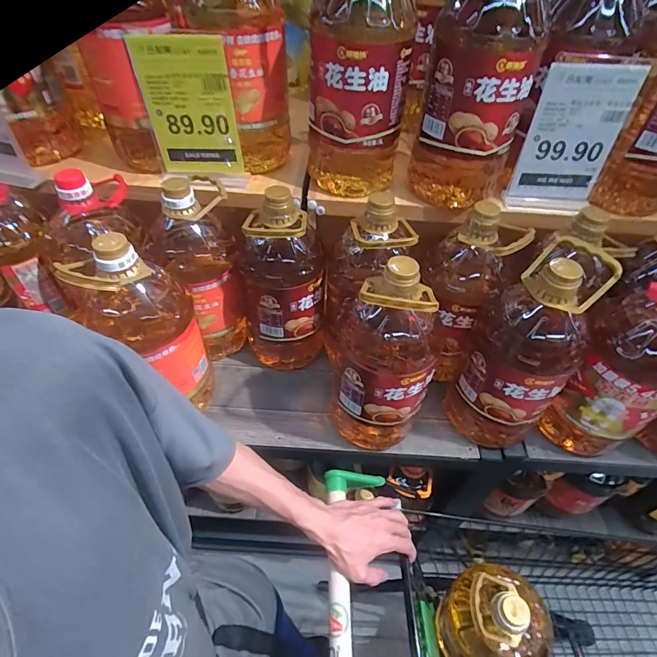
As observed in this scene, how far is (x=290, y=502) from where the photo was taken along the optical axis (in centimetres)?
48.8

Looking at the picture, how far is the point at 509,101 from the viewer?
57.6cm

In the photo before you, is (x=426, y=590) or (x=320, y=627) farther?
(x=320, y=627)

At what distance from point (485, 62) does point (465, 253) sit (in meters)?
0.26

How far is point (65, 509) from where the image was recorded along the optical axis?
19.9 centimetres

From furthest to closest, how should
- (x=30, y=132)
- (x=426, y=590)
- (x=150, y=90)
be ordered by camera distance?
(x=426, y=590) > (x=30, y=132) > (x=150, y=90)

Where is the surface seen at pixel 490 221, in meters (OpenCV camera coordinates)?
(0.247, -0.163, 0.609)

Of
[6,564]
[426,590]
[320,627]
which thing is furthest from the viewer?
[320,627]

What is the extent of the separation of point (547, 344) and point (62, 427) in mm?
574

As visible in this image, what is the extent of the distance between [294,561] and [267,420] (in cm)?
78.2

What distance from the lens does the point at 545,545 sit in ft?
3.87

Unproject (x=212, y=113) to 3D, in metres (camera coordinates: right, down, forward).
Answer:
(-0.184, -0.342, 0.634)

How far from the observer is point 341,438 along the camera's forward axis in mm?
704

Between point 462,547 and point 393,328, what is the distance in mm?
948

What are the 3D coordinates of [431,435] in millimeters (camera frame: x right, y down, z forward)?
(189, 196, 731)

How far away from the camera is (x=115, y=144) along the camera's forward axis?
716mm

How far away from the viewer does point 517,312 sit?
1.823ft

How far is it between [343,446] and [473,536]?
29.50 inches

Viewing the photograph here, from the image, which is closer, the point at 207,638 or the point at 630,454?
the point at 207,638

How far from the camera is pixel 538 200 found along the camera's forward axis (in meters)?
0.72

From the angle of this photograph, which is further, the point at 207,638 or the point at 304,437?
the point at 304,437

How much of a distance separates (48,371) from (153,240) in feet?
1.80

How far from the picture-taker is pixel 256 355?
80.1 cm
